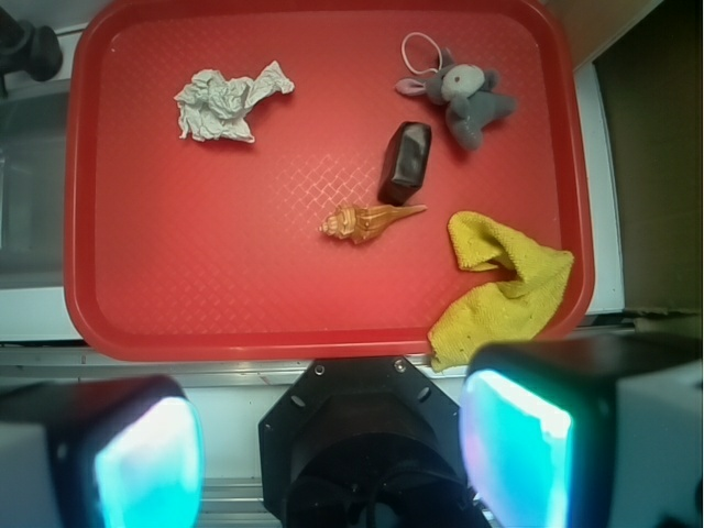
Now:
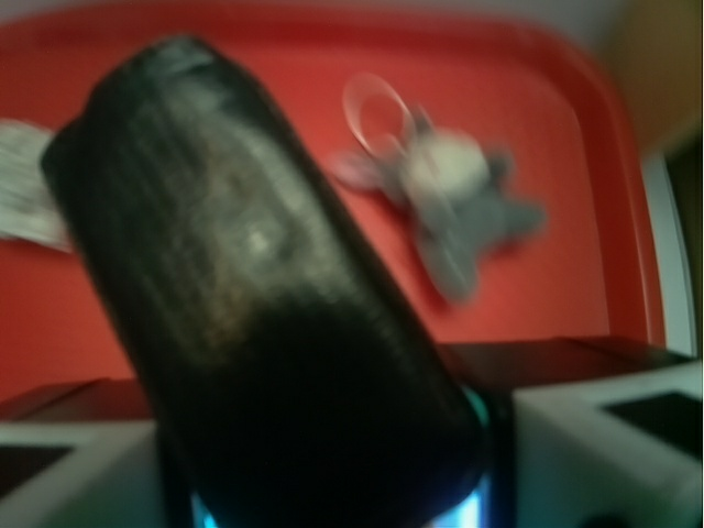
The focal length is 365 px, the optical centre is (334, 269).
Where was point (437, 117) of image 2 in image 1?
[454, 50]
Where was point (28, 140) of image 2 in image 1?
[216, 78]
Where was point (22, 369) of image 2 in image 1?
[237, 212]
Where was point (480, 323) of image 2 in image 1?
[483, 166]
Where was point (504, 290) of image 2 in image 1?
[495, 148]
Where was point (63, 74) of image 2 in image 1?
[216, 32]
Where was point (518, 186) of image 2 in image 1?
[502, 88]
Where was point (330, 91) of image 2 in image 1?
[389, 36]
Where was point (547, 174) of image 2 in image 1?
[519, 80]
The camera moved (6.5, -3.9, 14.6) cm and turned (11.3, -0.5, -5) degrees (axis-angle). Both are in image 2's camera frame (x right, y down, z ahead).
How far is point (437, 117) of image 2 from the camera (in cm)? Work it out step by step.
Match in image 1: (454, 50)
Lens distortion: too large to triangulate
Estimated depth ≈ 18.4 cm
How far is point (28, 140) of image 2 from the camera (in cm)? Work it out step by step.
Match in image 1: (216, 78)
Lens distortion: too large to triangulate
Estimated depth ≈ 15.8 cm
